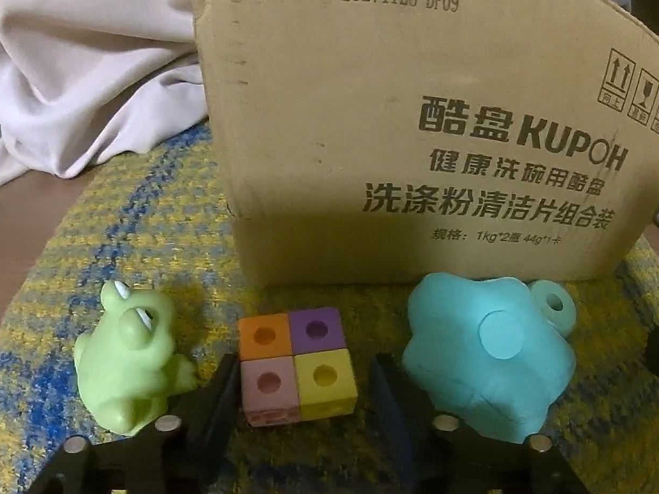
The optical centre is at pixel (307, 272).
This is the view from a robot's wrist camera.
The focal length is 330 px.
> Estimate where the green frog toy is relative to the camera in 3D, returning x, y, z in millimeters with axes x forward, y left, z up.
(100, 62, -32)
